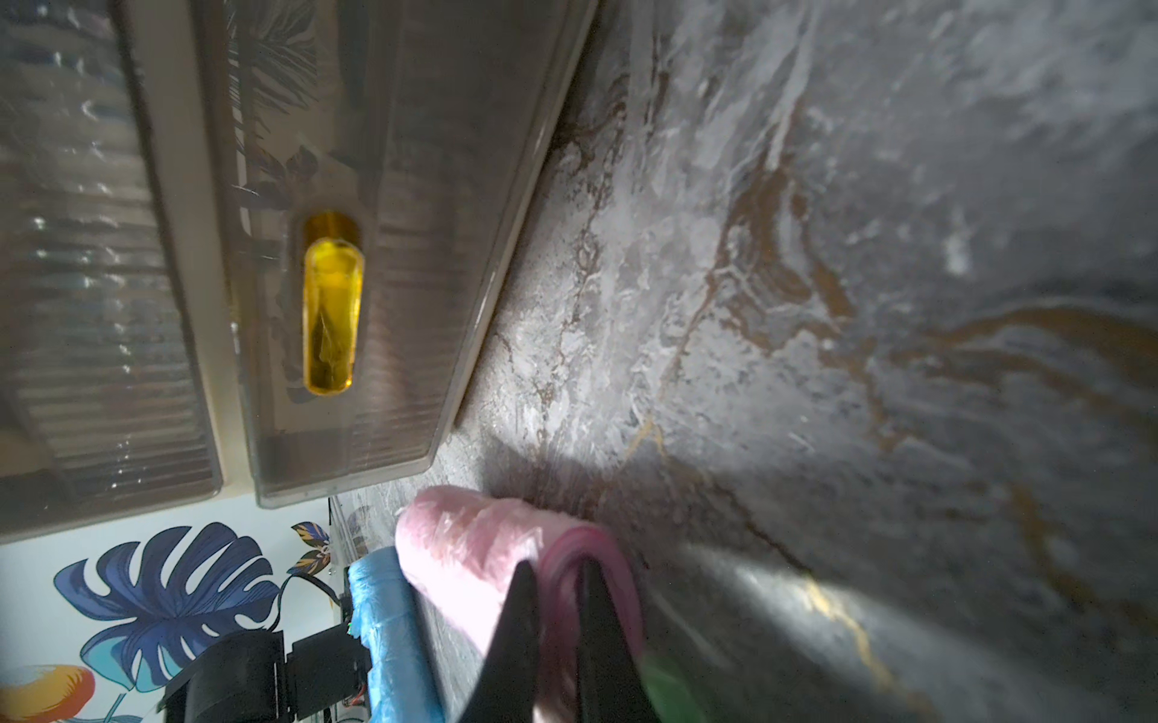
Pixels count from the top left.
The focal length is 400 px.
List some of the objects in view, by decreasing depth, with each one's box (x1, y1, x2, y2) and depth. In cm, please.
yellow liquid bottle: [303, 212, 364, 395], 10.2 cm
clear plastic container: [198, 0, 595, 506], 9.6 cm

